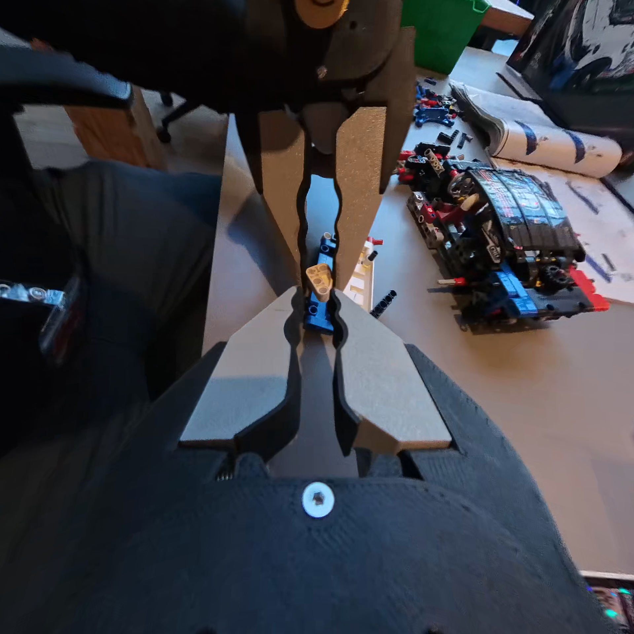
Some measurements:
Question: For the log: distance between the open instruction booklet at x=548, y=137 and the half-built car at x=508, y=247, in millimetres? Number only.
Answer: 334

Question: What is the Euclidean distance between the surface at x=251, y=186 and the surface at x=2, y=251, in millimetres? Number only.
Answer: 199

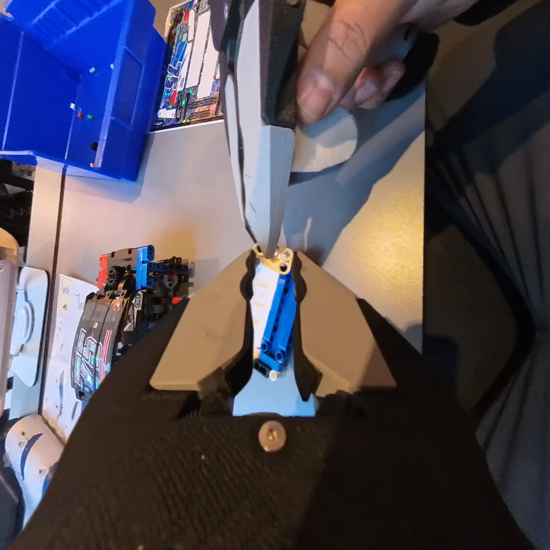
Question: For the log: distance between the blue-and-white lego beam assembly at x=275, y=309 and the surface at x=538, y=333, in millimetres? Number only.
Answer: 258

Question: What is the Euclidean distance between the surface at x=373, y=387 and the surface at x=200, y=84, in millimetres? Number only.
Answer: 335

